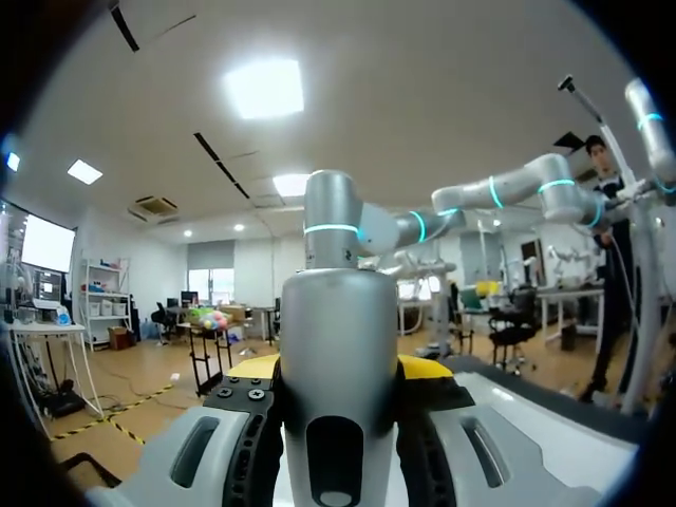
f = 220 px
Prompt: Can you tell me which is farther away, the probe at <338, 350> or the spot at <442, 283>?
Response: That would be the spot at <442, 283>.

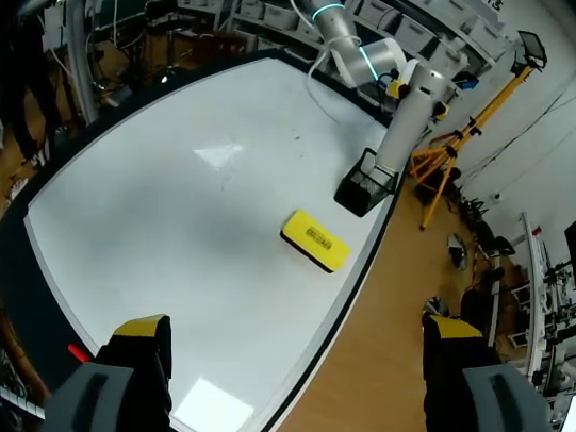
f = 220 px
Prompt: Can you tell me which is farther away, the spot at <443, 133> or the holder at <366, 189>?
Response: That would be the spot at <443, 133>.

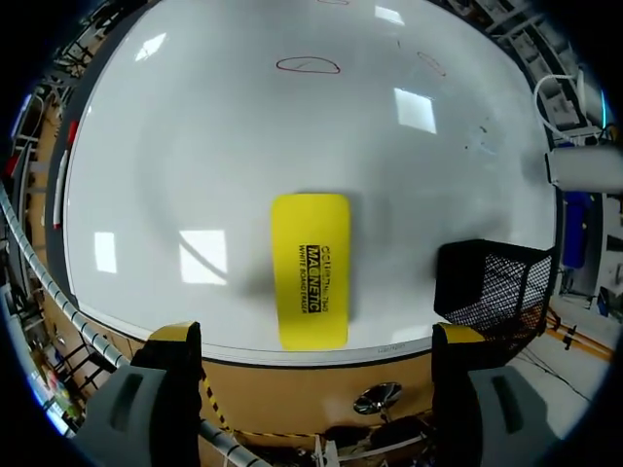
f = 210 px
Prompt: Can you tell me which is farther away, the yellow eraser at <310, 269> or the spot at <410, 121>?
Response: That would be the spot at <410, 121>.

